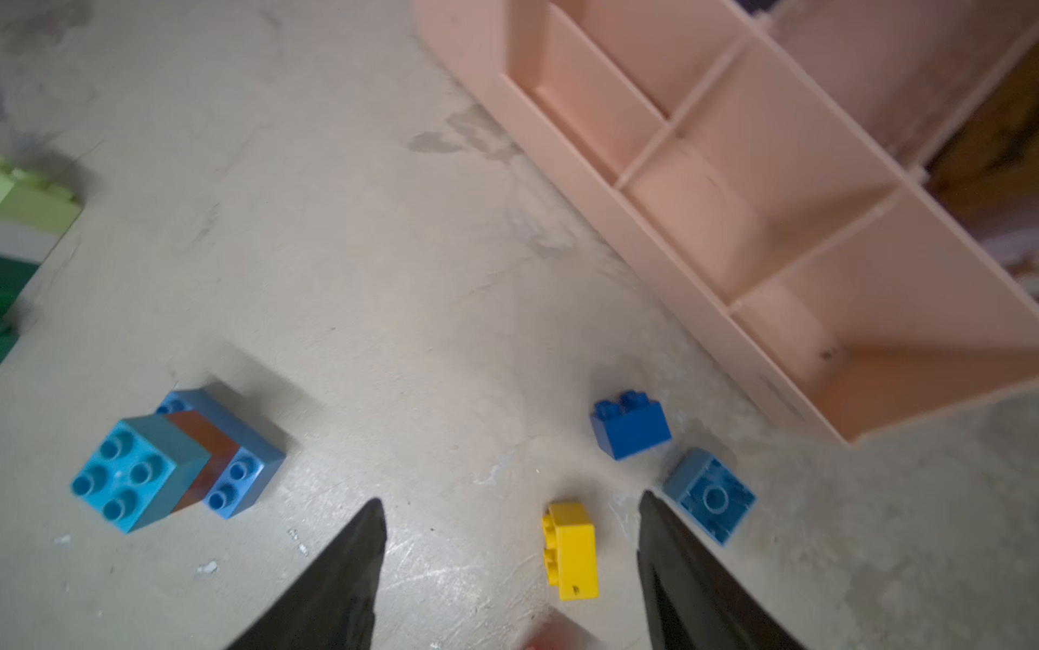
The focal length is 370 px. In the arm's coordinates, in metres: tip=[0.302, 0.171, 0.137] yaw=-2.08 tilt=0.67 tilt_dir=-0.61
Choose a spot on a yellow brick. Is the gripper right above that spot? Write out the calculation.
Yellow brick: at (571, 551)
Spot straight below the gripper: (498, 458)
Offset right in the picture ≈ 0.036 m
Offset up in the picture ≈ -0.036 m
Picture right, in the arm's axes = (cos(yaw), sin(yaw)) = (cos(-2.08), sin(-2.08)) = (-0.487, -0.873)
Picture up, in the arm's axes = (-sin(yaw), cos(yaw)) = (0.873, -0.487)
Move = offset right × picture right + offset up × picture up = 0.036 × (-0.487, -0.873) + (-0.036) × (0.873, -0.487) = (-0.049, -0.014) m
Goal = tip + move = (0.302, 0.171) + (-0.049, -0.014) = (0.253, 0.157) m
Distance to move = √((-0.049)² + (-0.014)²) = 0.051 m
Lined up (within 0.02 m)? 0.051 ≥ 0.02, so no
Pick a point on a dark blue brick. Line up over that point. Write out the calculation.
Dark blue brick: at (629, 428)
Spot straight below the gripper: (498, 458)
Offset right in the picture ≈ 0.066 m
Offset up in the picture ≈ 0.019 m
Picture right, in the arm's axes = (cos(yaw), sin(yaw)) = (cos(-2.08), sin(-2.08)) = (-0.487, -0.873)
Picture up, in the arm's axes = (-sin(yaw), cos(yaw)) = (0.873, -0.487)
Move = offset right × picture right + offset up × picture up = 0.066 × (-0.487, -0.873) + 0.019 × (0.873, -0.487) = (-0.016, -0.067) m
Goal = tip + move = (0.302, 0.171) + (-0.016, -0.067) = (0.286, 0.104) m
Distance to move = √((-0.016)² + (-0.067)²) = 0.069 m
Lined up before the move (within 0.02 m)? 0.069 ≥ 0.02, so no
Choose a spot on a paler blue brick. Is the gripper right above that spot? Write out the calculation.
Paler blue brick: at (709, 494)
Spot straight below the gripper: (498, 458)
Offset right in the picture ≈ 0.117 m
Offset up in the picture ≈ -0.015 m
Picture right, in the arm's axes = (cos(yaw), sin(yaw)) = (cos(-2.08), sin(-2.08)) = (-0.487, -0.873)
Picture up, in the arm's axes = (-sin(yaw), cos(yaw)) = (0.873, -0.487)
Move = offset right × picture right + offset up × picture up = 0.117 × (-0.487, -0.873) + (-0.015) × (0.873, -0.487) = (-0.070, -0.095) m
Goal = tip + move = (0.302, 0.171) + (-0.070, -0.095) = (0.232, 0.076) m
Distance to move = √((-0.070)² + (-0.095)²) = 0.118 m
Lined up (within 0.02 m)? 0.118 ≥ 0.02, so no
